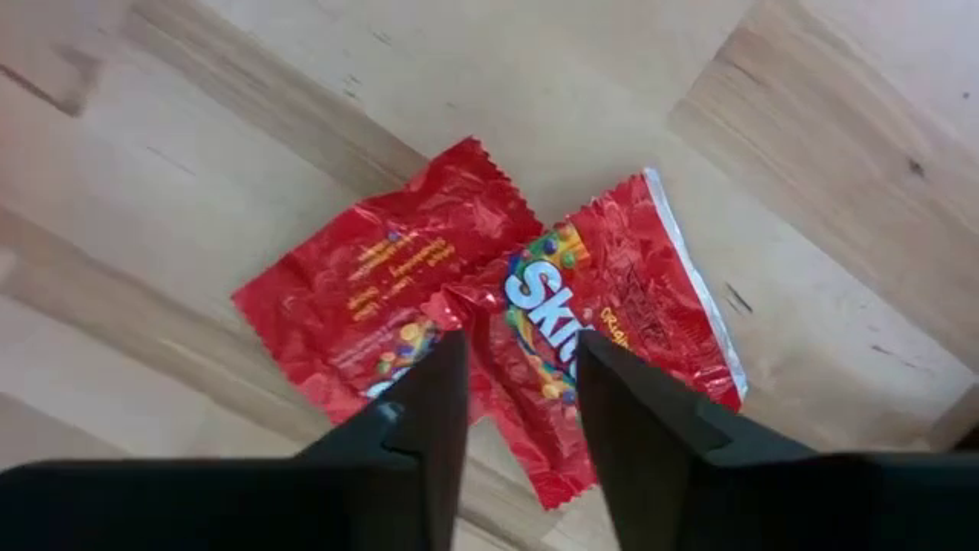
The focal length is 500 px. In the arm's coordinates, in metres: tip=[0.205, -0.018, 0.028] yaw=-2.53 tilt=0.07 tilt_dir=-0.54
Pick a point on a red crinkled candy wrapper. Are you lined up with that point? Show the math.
Red crinkled candy wrapper: at (603, 276)
Going straight down, the gripper lands at: (530, 307)
Gap right in the picture ~ 0.020 m
Gap up in the picture ~ 0.008 m
Picture right, in the arm's axes = (cos(yaw), sin(yaw)) = (cos(-2.53), sin(-2.53)) = (-0.819, -0.574)
Picture up, in the arm's axes = (-sin(yaw), cos(yaw)) = (0.574, -0.819)
Move = gap right * picture right + gap up * picture up = 0.020 * (-0.819, -0.574) + 0.008 * (0.574, -0.819) = (-0.012, -0.018) m
Goal = tip + move = (0.205, -0.018) + (-0.012, -0.018) = (0.193, -0.036) m
Distance to move = sqrt((-0.012)**2 + (-0.018)**2) = 0.022 m
Lined up (within 0.02 m)? 0.022 >= 0.02, so no
